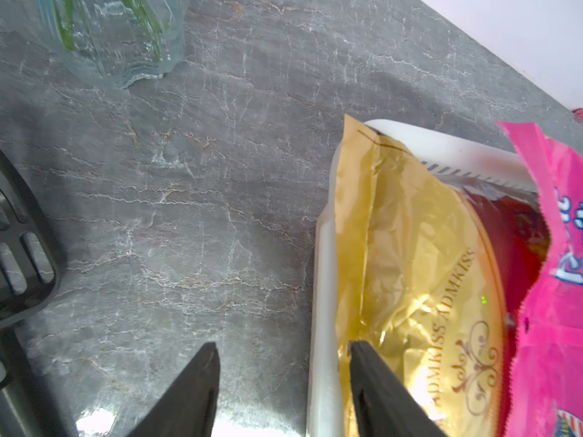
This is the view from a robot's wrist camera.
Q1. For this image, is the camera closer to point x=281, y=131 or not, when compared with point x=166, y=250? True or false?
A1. False

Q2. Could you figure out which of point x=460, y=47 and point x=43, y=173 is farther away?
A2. point x=460, y=47

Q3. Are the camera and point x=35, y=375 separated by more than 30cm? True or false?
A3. False

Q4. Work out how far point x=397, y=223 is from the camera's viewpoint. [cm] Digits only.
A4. 12.9

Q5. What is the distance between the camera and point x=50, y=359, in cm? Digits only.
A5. 16.1

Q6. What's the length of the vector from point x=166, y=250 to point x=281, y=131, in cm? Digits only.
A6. 14.5

